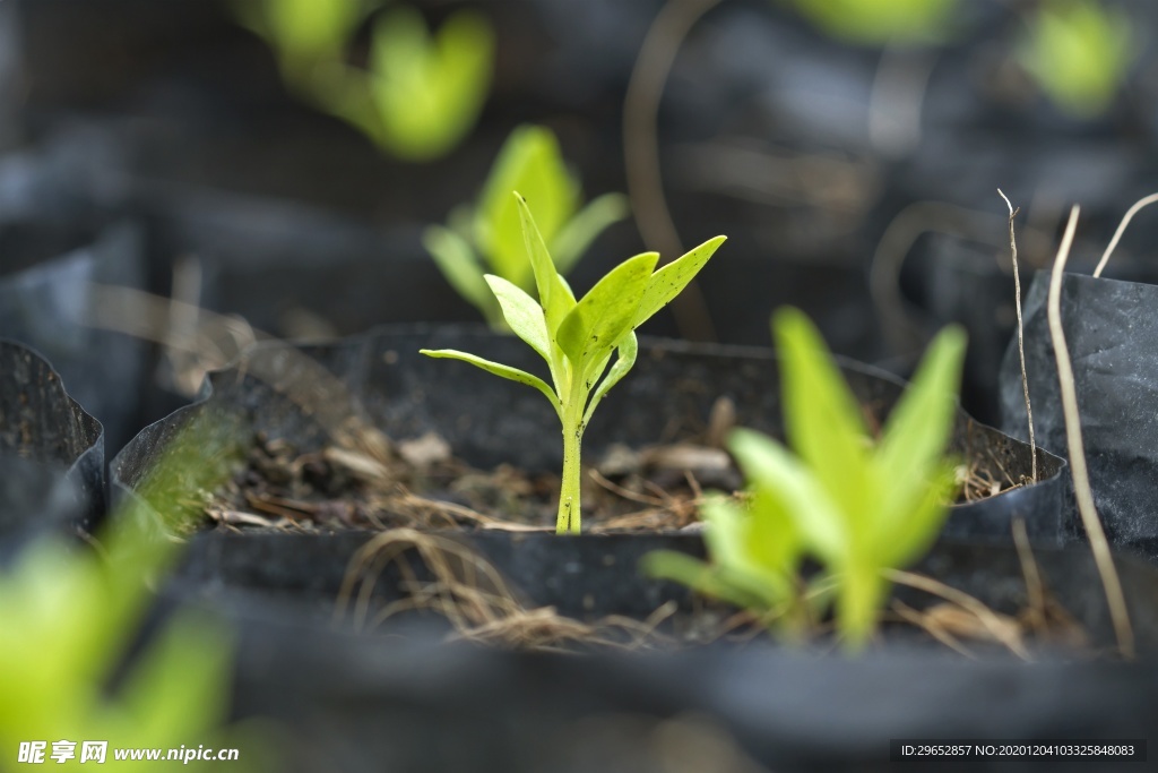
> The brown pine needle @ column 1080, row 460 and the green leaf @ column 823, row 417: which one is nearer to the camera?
green leaf
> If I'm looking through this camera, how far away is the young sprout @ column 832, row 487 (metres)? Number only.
0.182
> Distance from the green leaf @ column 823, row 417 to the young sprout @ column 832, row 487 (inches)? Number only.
0.4
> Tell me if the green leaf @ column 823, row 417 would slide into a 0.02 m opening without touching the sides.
Yep.
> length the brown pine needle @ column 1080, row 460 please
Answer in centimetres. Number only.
5.9
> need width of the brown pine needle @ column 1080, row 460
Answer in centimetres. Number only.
0.2
